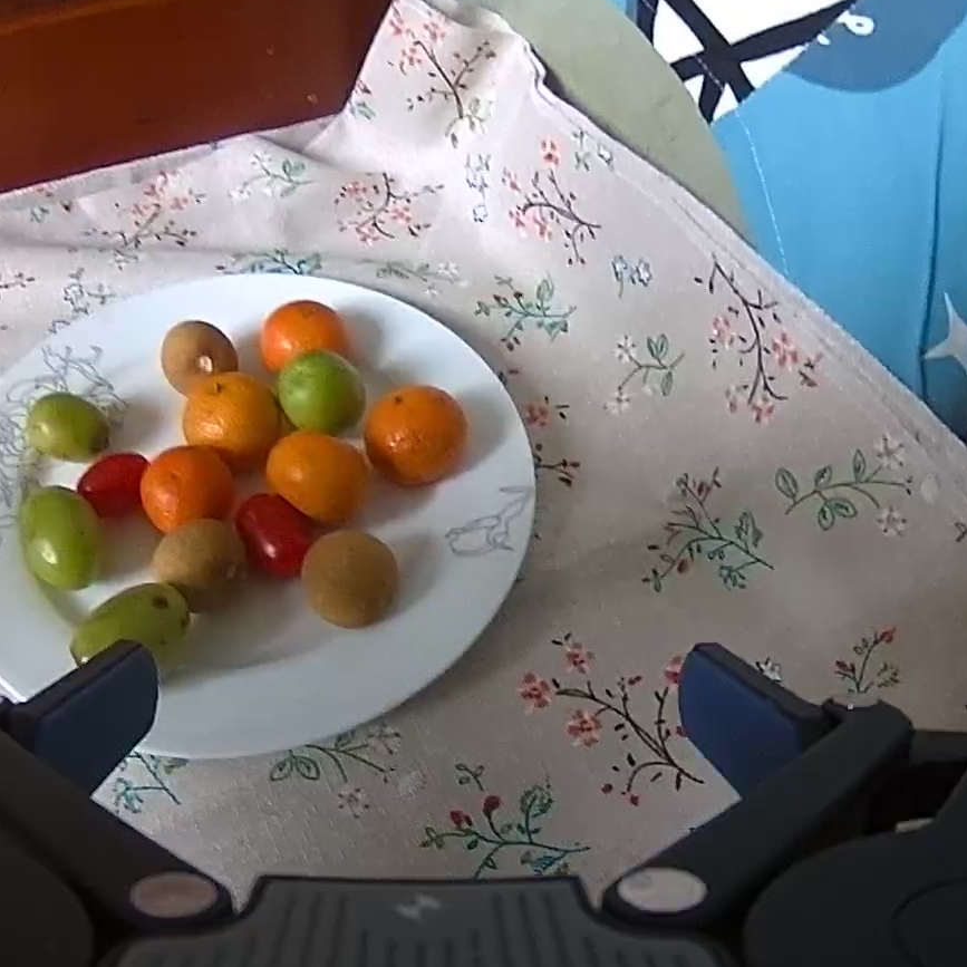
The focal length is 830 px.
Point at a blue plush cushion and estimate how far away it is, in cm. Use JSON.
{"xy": [876, 20], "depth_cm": 17.1}
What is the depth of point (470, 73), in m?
0.358
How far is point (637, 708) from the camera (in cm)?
23.5
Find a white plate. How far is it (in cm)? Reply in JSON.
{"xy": [262, 679], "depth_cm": 22.9}
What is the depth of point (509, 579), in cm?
24.7
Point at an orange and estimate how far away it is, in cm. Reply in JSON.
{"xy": [318, 473], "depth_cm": 25.1}
